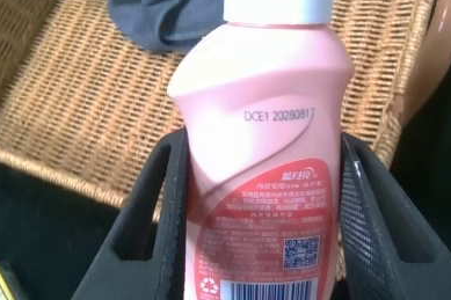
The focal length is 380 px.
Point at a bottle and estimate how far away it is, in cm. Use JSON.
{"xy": [261, 79], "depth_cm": 9.3}
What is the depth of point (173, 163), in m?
0.10
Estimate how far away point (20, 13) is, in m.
0.39
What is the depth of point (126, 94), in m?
0.34
